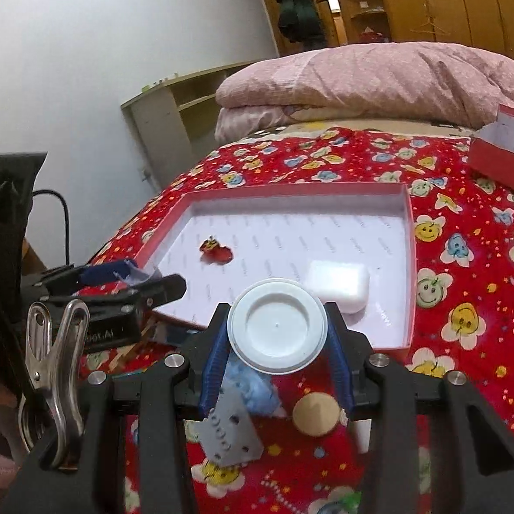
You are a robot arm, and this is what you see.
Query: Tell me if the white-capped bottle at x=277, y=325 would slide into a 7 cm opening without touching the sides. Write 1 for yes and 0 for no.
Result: 1
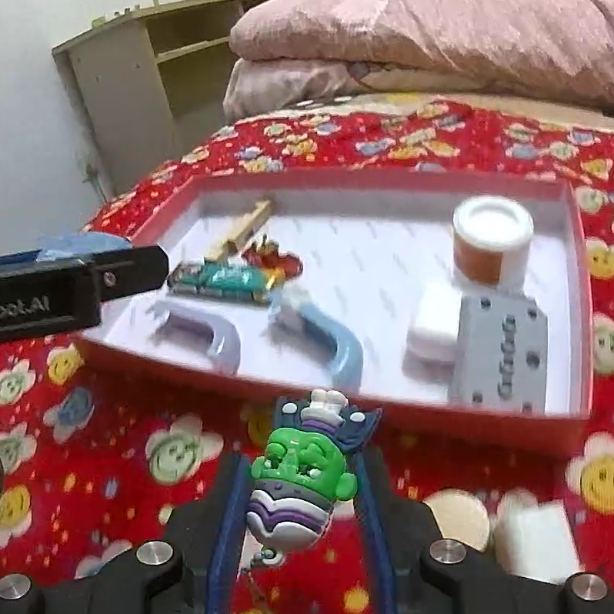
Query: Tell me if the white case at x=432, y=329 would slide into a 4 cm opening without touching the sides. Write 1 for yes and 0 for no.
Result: 1
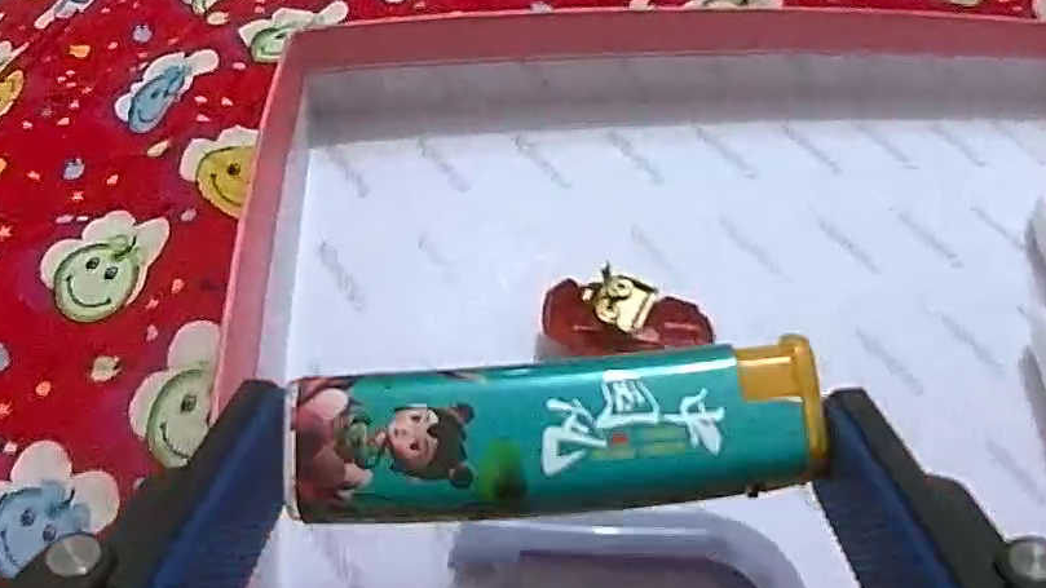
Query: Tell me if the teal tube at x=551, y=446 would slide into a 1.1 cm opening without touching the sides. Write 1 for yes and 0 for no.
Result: 0
